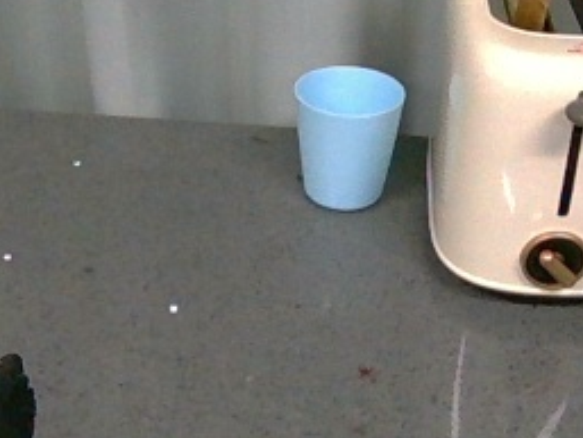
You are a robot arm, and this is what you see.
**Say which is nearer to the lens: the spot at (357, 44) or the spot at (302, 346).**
the spot at (302, 346)

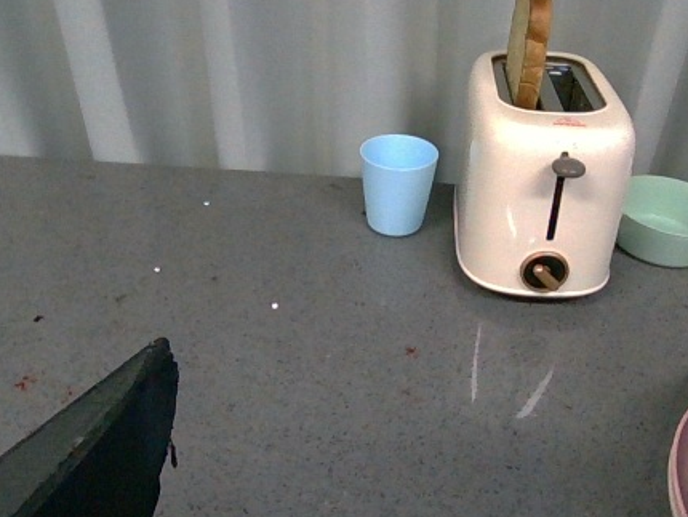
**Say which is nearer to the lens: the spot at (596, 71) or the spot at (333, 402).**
the spot at (333, 402)

